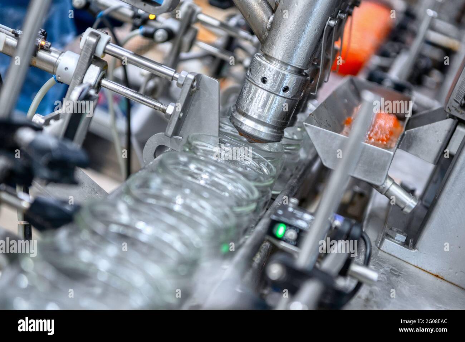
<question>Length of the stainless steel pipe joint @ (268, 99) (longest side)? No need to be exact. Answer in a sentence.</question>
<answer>The actual length of the stainless steel pipe joint @ (268, 99) is close to 7 centimeters.</answer>
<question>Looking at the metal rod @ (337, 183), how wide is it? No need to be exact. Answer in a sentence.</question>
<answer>The metal rod @ (337, 183) is approximately 1 centimeter in width.</answer>
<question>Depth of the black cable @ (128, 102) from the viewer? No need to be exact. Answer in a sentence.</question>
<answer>The black cable @ (128, 102) sits 85 centimeters from the camera.</answer>
